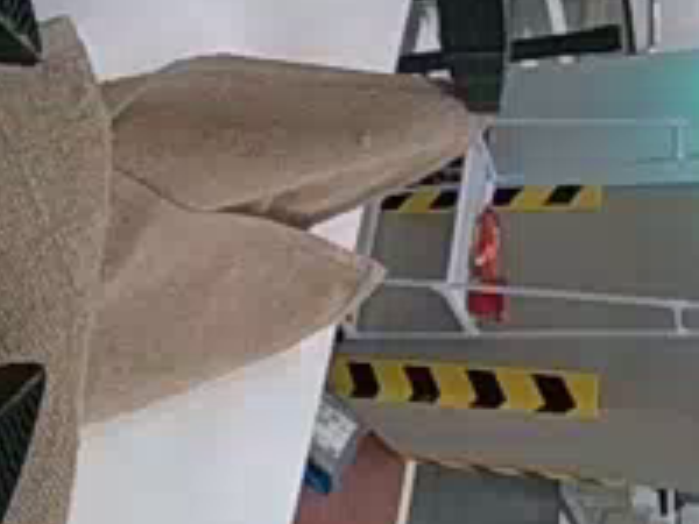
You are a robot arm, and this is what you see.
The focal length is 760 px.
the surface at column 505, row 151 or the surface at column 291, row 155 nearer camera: The surface at column 291, row 155
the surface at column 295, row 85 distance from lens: 0.30 m
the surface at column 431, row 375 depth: 2.25 m
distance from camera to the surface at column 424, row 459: 2.91 m
